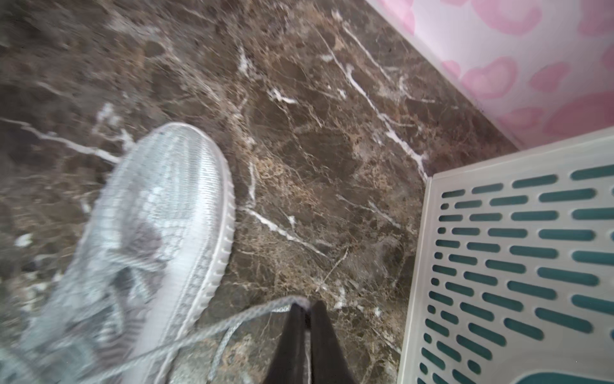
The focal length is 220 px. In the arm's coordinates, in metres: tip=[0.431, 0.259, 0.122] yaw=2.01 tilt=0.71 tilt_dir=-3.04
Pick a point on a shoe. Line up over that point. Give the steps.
Shoe: pixel (135, 291)
Where the gripper would land: (273, 276)
Gap right in the picture ≈ -0.089 m
Gap up in the picture ≈ 0.001 m
Picture right, in the arm's axes = (cos(yaw), sin(yaw)) = (cos(2.01), sin(2.01)) = (-0.425, 0.905)
Picture up, in the arm's axes = (-sin(yaw), cos(yaw)) = (-0.905, -0.425)
Move = gap right * picture right + gap up * picture up = -0.089 * (-0.425, 0.905) + 0.001 * (-0.905, -0.425) = (0.037, -0.081) m
New position = tip + move = (0.431, 0.259) + (0.037, -0.081) = (0.468, 0.178) m
Length of the move = sqrt(0.037^2 + (-0.081)^2) = 0.089 m
Already lined up (within 0.02 m)? 0.089 >= 0.02, so no
